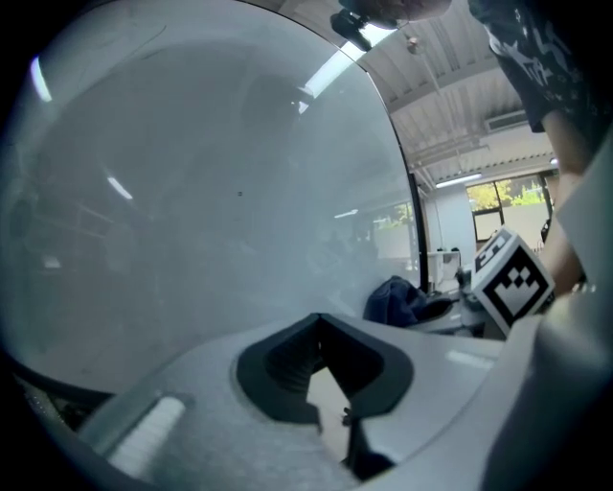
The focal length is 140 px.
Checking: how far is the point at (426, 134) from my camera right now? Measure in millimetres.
Approximately 1752 mm
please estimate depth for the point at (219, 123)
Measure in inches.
Approximately 5.2 in
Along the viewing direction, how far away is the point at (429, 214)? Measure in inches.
Approximately 133.5 in
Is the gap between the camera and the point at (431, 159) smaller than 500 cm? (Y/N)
Y
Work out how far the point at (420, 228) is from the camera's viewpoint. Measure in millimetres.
Approximately 338 mm
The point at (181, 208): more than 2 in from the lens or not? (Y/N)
Y
